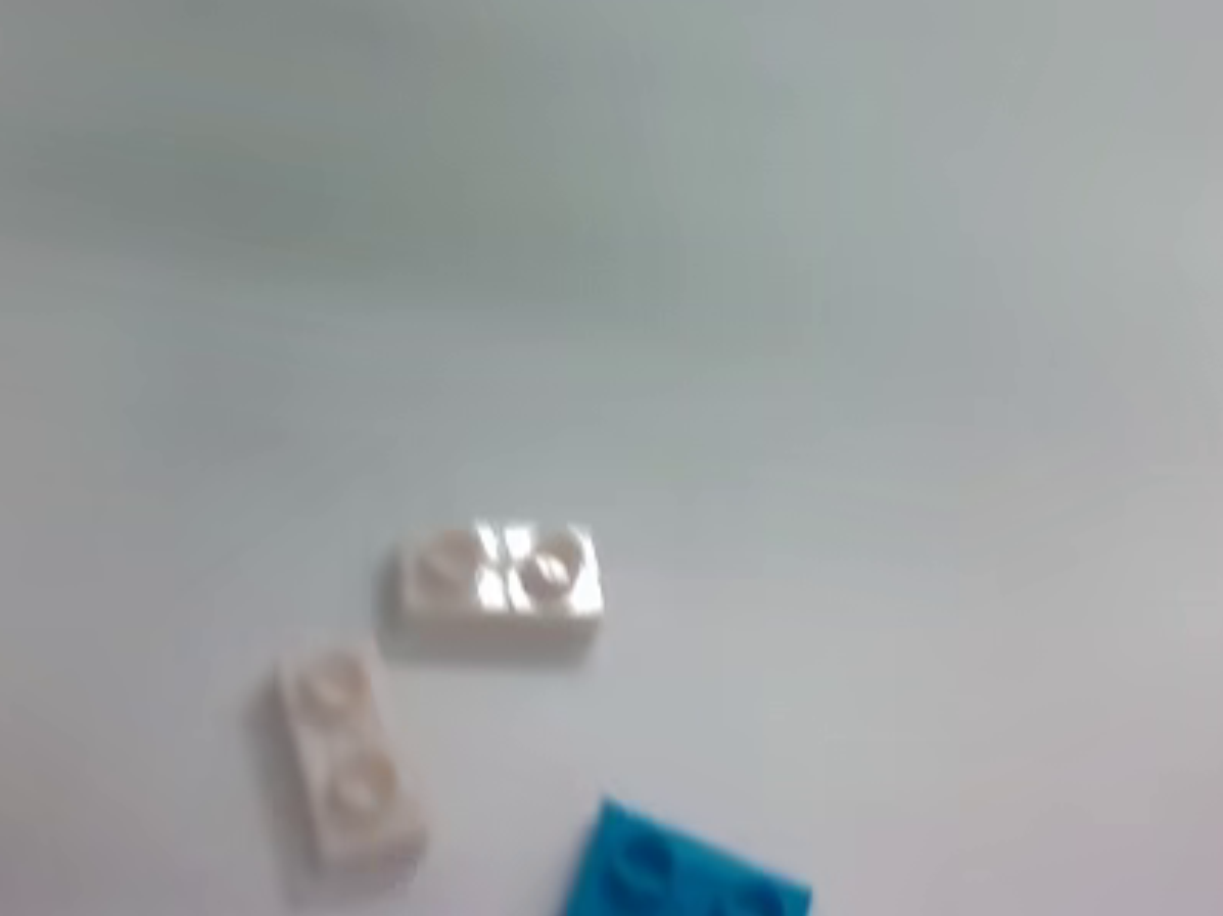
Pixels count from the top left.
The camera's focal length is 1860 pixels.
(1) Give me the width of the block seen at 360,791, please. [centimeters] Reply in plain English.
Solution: The width across the block seen at 360,791 works out to 1.4 centimeters.
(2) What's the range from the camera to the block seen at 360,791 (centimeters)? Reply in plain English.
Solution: The block seen at 360,791 has a depth from the camera of 26.4 centimeters.
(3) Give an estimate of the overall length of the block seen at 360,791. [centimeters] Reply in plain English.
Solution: Based on the photo, the length of the block seen at 360,791 is estimated at 3.0 centimeters.
